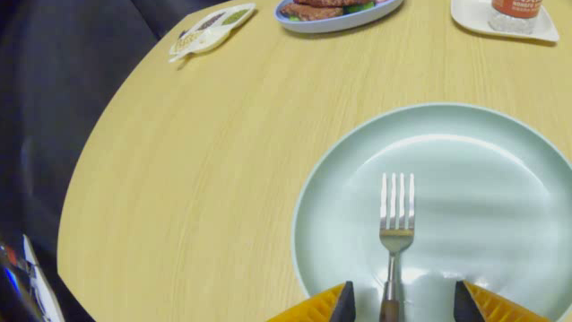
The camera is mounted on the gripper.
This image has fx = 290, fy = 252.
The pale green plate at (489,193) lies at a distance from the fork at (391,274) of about 9.3 cm.
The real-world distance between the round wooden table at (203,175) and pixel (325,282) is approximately 17.6 cm.
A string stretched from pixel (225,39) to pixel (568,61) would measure 50.7 cm.
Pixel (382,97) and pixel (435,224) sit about 14.4 cm from each other.
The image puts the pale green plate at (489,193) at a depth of 15.8 cm.
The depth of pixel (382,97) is 25.0 cm.
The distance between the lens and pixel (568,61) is 18.3 cm.
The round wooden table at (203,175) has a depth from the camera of 28.8 cm.
